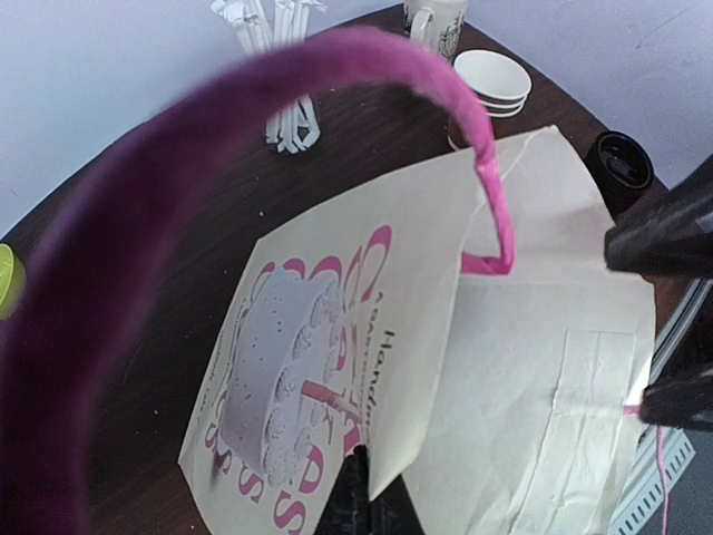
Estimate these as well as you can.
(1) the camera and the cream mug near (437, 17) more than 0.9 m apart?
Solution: No.
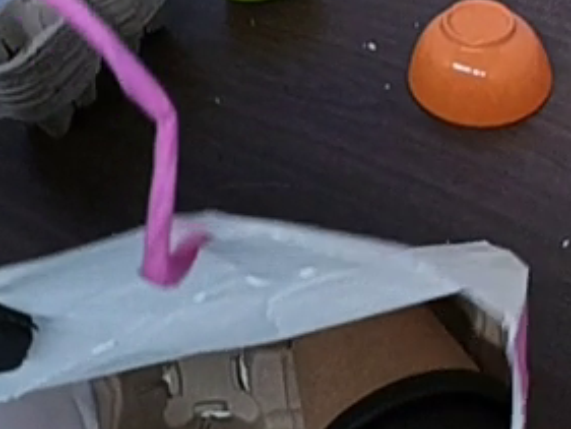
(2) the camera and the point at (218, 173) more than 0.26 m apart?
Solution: Yes.
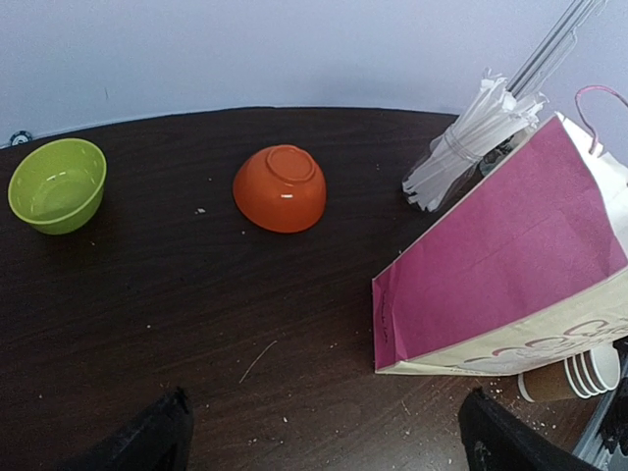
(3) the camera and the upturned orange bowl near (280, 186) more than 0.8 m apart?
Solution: No.
